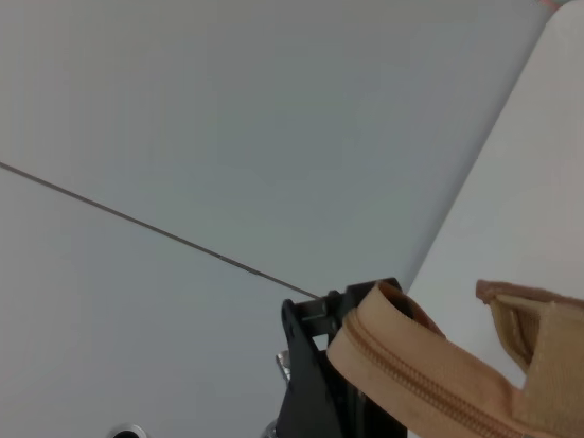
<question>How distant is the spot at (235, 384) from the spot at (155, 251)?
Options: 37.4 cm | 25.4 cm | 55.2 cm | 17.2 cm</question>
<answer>17.2 cm</answer>
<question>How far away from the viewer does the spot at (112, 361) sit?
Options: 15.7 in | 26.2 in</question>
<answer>26.2 in</answer>
